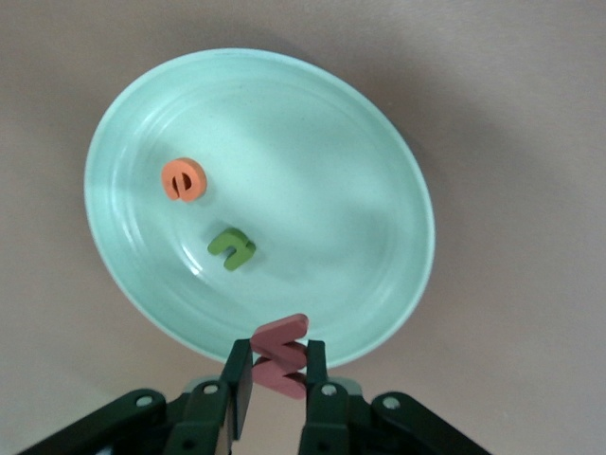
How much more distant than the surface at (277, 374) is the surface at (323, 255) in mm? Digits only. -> 76
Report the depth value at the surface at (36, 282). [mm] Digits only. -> 290
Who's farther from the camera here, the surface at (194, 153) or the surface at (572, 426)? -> surface at (572, 426)
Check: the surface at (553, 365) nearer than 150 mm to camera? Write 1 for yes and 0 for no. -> 0
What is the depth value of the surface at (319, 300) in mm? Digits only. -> 242
